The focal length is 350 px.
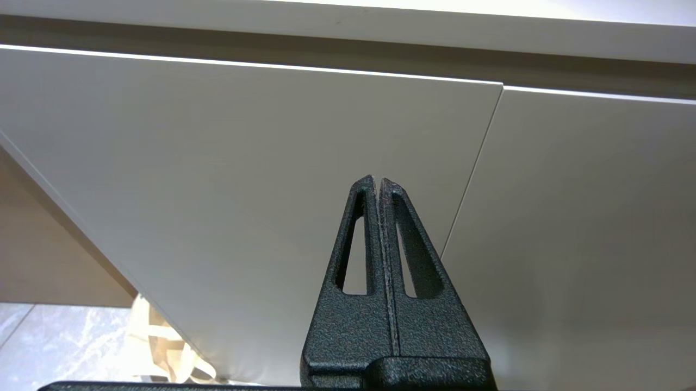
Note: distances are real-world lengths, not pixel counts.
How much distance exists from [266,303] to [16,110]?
471 mm

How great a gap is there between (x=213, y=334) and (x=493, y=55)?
2.726 ft

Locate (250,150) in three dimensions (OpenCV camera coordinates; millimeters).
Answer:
(-106, -54, 381)

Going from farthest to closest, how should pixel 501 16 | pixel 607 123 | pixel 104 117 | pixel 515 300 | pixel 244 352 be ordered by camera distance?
pixel 244 352 → pixel 515 300 → pixel 104 117 → pixel 607 123 → pixel 501 16

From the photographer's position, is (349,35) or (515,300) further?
(515,300)

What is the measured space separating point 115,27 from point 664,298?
2.263ft

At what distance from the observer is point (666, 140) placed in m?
0.288

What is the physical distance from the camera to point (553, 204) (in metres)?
0.363

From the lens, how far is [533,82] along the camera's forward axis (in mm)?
275

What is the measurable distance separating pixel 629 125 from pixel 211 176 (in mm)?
422

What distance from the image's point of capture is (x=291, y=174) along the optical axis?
400 millimetres

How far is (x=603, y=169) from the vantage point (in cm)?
31.9

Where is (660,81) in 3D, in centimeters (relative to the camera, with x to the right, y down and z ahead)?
(23.0, -8.7, 25.7)

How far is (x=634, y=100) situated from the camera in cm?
26.8

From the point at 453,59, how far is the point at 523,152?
11.3cm

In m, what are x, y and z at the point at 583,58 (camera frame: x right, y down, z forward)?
(0.172, -0.104, 0.256)

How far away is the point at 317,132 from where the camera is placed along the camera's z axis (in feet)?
1.138

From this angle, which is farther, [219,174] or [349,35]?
[219,174]

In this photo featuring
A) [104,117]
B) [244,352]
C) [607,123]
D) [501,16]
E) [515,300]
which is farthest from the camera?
[244,352]

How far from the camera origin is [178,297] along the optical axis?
2.251 feet

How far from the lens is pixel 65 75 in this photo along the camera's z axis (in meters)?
0.349

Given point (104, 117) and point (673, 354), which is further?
point (673, 354)

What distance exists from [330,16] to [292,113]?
0.328 feet
